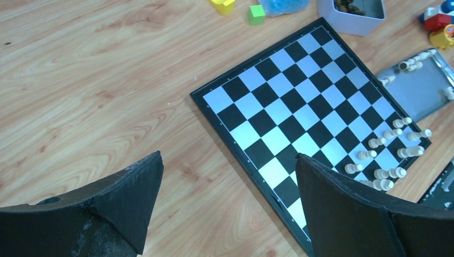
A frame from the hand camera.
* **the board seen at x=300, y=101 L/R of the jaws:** Right.
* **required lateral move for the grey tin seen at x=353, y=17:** Right.
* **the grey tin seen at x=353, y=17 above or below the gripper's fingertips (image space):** Above.
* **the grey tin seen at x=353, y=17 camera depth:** 441 mm.
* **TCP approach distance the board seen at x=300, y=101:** 207 mm.
